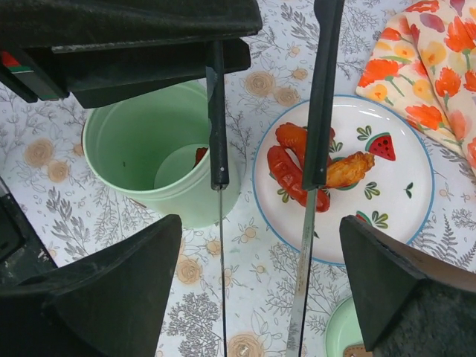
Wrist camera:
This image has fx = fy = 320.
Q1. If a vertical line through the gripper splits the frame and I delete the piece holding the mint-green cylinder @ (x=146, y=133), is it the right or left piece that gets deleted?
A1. Left

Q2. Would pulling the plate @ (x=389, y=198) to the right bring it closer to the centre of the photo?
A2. No

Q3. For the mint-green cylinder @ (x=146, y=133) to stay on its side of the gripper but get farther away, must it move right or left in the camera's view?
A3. Left

